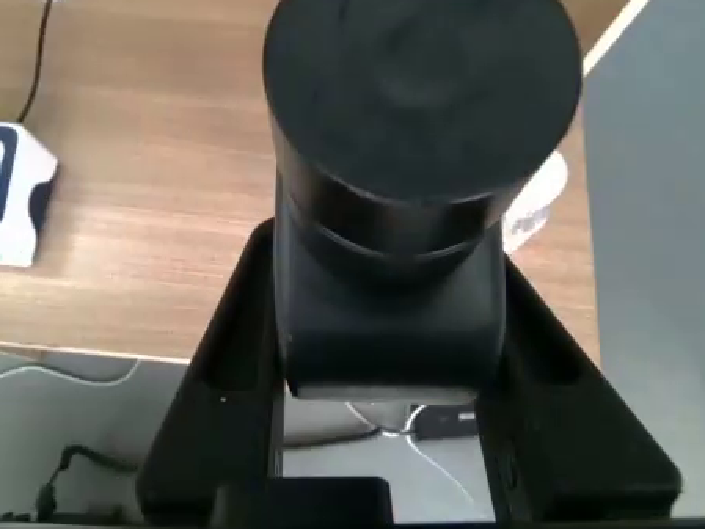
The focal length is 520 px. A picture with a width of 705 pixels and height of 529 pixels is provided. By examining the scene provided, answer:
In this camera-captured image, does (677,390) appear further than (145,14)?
Yes

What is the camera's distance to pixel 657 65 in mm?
1495

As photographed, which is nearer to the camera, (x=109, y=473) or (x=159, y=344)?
(x=159, y=344)

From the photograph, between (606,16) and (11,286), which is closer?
(11,286)

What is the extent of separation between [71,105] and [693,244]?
1459 millimetres

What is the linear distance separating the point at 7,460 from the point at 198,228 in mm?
855

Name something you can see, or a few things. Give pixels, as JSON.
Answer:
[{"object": "black bottle", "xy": [410, 182]}]

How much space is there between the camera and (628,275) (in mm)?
1331

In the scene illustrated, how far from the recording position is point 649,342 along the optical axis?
1291 millimetres

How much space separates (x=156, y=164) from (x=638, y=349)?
122.5 cm

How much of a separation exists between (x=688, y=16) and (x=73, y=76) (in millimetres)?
1732

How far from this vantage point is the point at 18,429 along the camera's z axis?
3.289ft

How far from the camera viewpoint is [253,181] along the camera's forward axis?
1.655ft

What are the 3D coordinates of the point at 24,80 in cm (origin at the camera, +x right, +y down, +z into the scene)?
(-33.0, -18.5, 49.6)

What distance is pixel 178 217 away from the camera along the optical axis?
1.592ft

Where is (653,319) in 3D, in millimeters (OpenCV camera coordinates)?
(744, 136, 1308)

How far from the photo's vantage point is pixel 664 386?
1.267m

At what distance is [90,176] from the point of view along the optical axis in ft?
1.582
